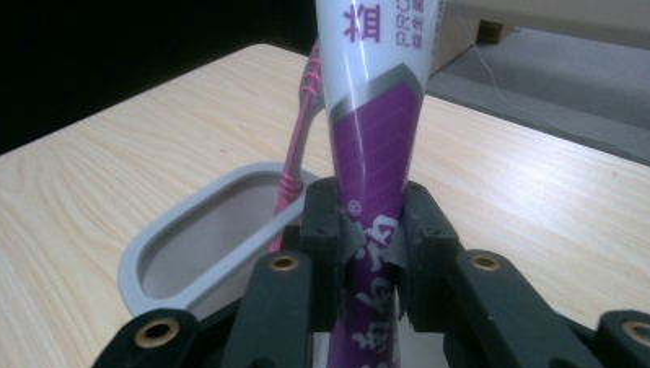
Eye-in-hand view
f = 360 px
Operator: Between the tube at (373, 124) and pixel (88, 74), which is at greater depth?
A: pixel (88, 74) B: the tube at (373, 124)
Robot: A: pixel (88, 74)
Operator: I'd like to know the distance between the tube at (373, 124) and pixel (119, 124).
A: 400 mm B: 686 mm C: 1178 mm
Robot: A: 400 mm
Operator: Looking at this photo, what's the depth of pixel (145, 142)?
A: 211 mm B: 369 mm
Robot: B: 369 mm
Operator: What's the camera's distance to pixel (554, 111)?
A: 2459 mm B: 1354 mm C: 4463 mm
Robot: B: 1354 mm
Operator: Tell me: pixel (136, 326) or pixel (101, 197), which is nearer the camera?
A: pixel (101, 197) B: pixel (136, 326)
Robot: B: pixel (136, 326)
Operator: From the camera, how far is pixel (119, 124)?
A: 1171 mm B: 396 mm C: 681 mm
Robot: B: 396 mm
